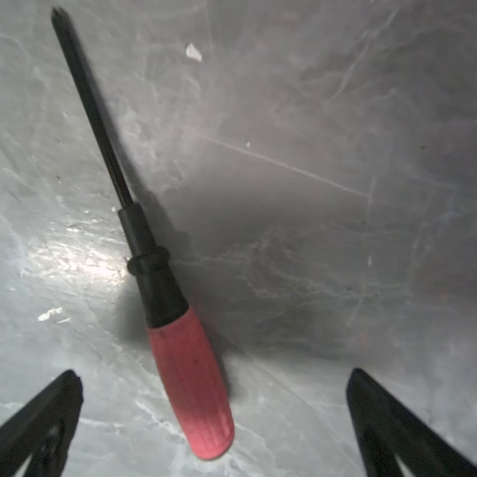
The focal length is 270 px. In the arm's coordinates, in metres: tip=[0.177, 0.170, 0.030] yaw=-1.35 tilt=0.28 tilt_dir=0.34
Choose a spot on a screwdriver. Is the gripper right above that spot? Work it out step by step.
Screwdriver: pixel (187, 366)
Spot straight below the gripper: (201, 377)
Error right in the image ≈ -0.005 m
Error up in the image ≈ 0.004 m
Image right, in the arm's axes = (cos(yaw), sin(yaw)) = (cos(-1.35), sin(-1.35)) = (0.219, -0.976)
Image up, in the arm's axes = (-sin(yaw), cos(yaw)) = (0.976, 0.219)
Move = error right × image right + error up × image up = -0.005 × (0.219, -0.976) + 0.004 × (0.976, 0.219) = (0.003, 0.006) m
New position = tip + move = (0.177, 0.170) + (0.003, 0.006) = (0.180, 0.176) m
Distance to move = √(0.003² + 0.006²) = 0.007 m
Lined up (within 0.02 m)? 0.007 < 0.02, so yes
